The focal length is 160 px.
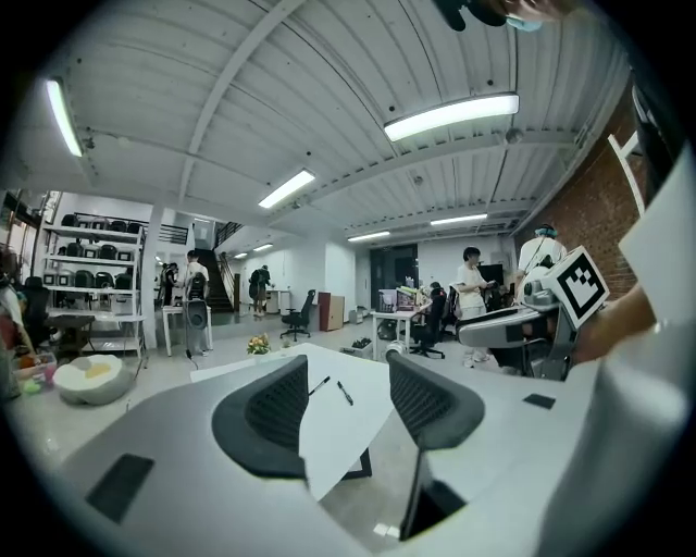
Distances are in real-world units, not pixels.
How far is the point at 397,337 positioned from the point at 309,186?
10.852 ft

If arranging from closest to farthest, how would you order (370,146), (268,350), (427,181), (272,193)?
(268,350)
(370,146)
(272,193)
(427,181)

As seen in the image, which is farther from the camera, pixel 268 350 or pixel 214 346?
pixel 214 346

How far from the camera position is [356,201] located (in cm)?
316.5

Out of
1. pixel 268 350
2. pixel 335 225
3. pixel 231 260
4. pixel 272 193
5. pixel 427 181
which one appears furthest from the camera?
pixel 231 260

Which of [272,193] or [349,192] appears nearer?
[272,193]

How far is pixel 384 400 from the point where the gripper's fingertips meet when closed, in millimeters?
510

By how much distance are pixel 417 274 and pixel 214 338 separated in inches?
209.44

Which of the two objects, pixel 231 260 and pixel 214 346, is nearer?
pixel 214 346

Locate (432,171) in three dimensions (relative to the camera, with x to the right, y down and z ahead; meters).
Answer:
(1.269, -1.629, 2.100)

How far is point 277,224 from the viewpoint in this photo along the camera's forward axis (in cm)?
408.3

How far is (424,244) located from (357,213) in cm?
252.3

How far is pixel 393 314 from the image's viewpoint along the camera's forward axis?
2160 mm

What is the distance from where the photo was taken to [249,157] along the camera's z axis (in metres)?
1.720

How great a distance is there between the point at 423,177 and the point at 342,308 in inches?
137.76

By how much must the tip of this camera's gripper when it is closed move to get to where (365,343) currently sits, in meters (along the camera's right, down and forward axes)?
(0.259, 0.999, 2.405)

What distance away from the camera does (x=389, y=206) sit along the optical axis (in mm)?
3296

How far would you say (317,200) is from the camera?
271.7cm

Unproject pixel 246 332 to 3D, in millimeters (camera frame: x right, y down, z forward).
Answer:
(-2332, 1244, 3270)

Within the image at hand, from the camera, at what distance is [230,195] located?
254.1 cm

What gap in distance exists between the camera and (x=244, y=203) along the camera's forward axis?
9.637 feet

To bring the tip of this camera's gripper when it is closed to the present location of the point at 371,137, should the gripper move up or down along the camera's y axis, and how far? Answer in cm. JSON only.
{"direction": "up", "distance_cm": 170.9}

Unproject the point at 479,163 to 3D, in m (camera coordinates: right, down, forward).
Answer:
(1.882, -1.656, 1.724)

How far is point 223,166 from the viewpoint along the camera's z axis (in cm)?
172.5

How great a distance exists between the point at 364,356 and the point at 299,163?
2869 millimetres

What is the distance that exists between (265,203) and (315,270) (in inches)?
90.58

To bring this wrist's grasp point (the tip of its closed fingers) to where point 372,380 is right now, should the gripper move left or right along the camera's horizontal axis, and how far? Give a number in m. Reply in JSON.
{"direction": "right", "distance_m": 0.086}
